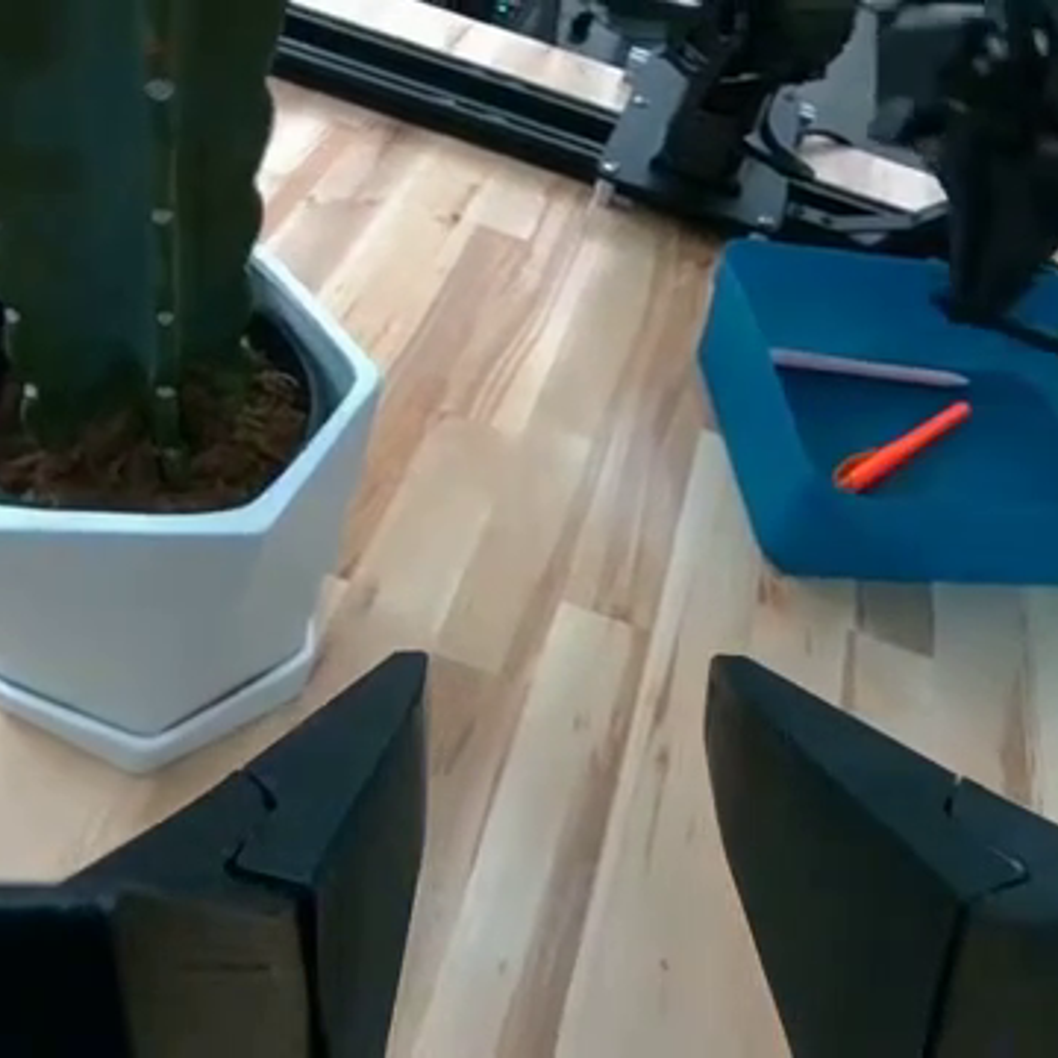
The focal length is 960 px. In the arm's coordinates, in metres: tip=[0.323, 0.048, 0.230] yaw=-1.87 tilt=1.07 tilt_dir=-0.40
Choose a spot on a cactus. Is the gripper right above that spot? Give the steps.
Cactus: pixel (116, 113)
Spot straight below the gripper: below the picture
Gap right in the picture ≈ -0.086 m
Gap up in the picture ≈ 0.130 m
Picture right, in the arm's axes = (cos(yaw), sin(yaw)) = (cos(-1.87), sin(-1.87)) = (-0.295, -0.956)
Picture up, in the arm's axes = (-sin(yaw), cos(yaw)) = (0.956, -0.295)
Move = gap right · picture right + gap up · picture up = -0.086 · (-0.295, -0.956) + 0.130 · (0.956, -0.295) = (0.150, 0.044) m
Goal = tip + move = (0.323, 0.048) + (0.150, 0.044) = (0.473, 0.092) m
Length of the move = √(0.150² + 0.044²) = 0.156 m
Lined up (within 0.02 m)? 0.156 ≥ 0.02, so no
